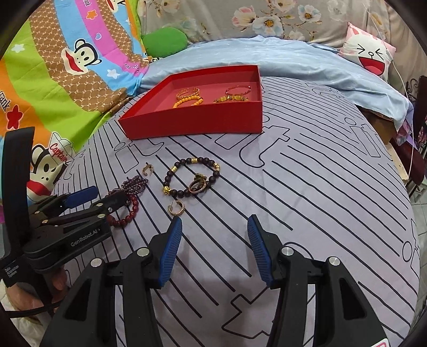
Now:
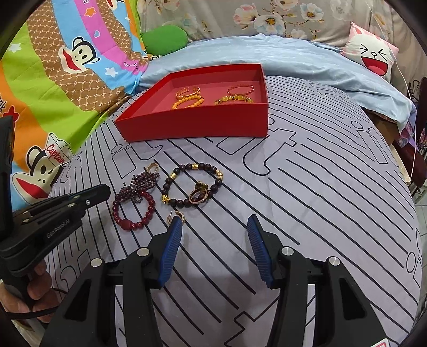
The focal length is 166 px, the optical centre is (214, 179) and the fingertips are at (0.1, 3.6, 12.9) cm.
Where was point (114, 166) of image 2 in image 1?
[118, 163]
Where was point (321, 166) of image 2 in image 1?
[314, 159]
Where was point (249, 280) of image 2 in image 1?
[245, 264]
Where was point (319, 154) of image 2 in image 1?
[312, 148]
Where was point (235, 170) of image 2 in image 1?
[231, 163]
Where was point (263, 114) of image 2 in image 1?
[258, 112]
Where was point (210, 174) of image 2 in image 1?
[208, 167]
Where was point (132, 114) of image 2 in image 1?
[134, 113]
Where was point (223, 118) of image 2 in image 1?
[220, 116]
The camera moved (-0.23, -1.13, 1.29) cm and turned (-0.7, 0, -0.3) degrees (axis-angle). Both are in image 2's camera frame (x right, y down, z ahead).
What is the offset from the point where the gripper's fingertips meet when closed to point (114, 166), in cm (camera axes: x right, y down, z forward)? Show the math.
In image 1: (118, 163)
Lens distortion: too large to triangulate
Depth ≈ 23.2 cm
Right of the camera ≈ -16.1 cm
Down from the camera ≈ -2.1 cm
From the fingertips = (right, down, depth) − fingertips = (-16.1, -2.1, 23.2) − (0.1, 3.6, 12.9) = (-16.2, -5.7, 10.3) cm
Is that point where the fingertips would close? no
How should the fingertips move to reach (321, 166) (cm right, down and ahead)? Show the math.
In image 1: (314, 159)
Lens distortion: too large to triangulate
Depth ≈ 16.4 cm
Right of the camera ≈ 12.5 cm
Down from the camera ≈ -1.5 cm
From the fingertips = (right, down, depth) − fingertips = (12.5, -1.5, 16.4) − (0.1, 3.6, 12.9) = (12.4, -5.1, 3.5) cm
Is that point where the fingertips would close? no
